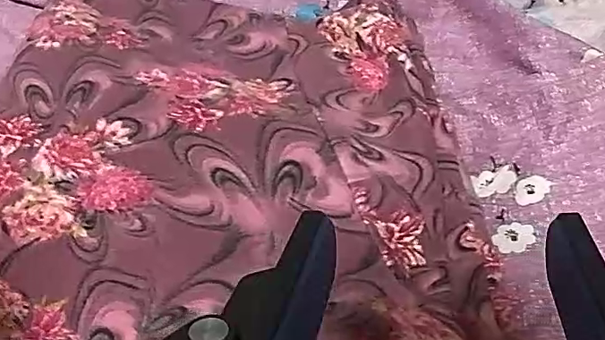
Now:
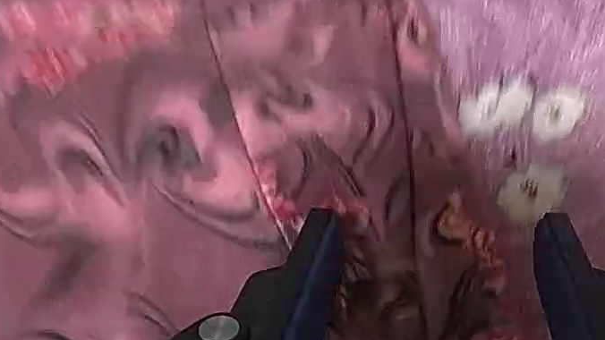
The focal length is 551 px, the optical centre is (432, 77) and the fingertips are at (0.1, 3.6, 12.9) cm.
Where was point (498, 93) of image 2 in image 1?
[492, 173]
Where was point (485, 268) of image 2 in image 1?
[489, 268]
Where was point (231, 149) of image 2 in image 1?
[337, 178]
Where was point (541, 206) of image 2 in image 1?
[521, 245]
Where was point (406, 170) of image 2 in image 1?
[441, 205]
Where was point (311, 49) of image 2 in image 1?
[377, 129]
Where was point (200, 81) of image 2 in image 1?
[313, 138]
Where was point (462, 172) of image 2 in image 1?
[475, 212]
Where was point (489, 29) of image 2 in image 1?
[488, 130]
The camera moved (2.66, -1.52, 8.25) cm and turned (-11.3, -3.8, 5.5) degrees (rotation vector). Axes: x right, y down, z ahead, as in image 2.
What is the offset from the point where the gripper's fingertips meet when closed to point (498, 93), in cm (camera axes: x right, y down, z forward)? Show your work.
Same point in image 1: (492, 173)
Lens distortion: small
Corrected for the turn = (492, 173) rotated by (11.3, 3.8, -5.5) degrees = (532, 56)
Parallax in y = 56 - 93 = -37 px
Pixels from centre = 56 - 77 = -21 px
Depth = (focal length * move down - pixels from centre * move ahead) / parallax = (551 * (-1.52) - (-21) * 8.25) / (-37) = (-837.52 - (-173.25)) / (-37) = -664.27 / (-37) = 18.0 cm
Right of the camera = (x - centre x) * depth / focal length = (498 - 432) * 18.0 / 551 = 2.2 cm
Down from the camera = (y - centre y) * depth / focal length = (93 - 77) * 18.0 / 551 = 0.5 cm
From the fingertips = (right, down, depth) - fingertips = (2.2, 0.5, 18.0) - (0.1, 3.6, 12.9) = (2.1, -3.1, 5.1) cm
Between the fingers? no
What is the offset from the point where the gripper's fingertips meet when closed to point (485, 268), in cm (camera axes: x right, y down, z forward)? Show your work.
Same point in image 1: (489, 268)
Lens distortion: small
Corrected for the turn = (489, 268) rotated by (11.3, 3.8, -5.5) degrees = (535, 146)
Parallax in y = 146 - 268 = -122 px
Pixels from centre = 146 - 77 = 69 px
Depth = (focal length * move down - pixels from centre * move ahead) / parallax = (551 * (-1.52) - 69 * 8.25) / (-122) = (-837.52 - 569.25) / (-122) = -1406.77 / (-122) = 11.5 cm
Right of the camera ≈ 1.2 cm
Down from the camera ≈ 4.2 cm
From the fingertips = (right, down, depth) - fingertips = (1.2, 4.2, 11.5) - (0.1, 3.6, 12.9) = (1.1, 0.6, -1.4) cm
Between the fingers? yes
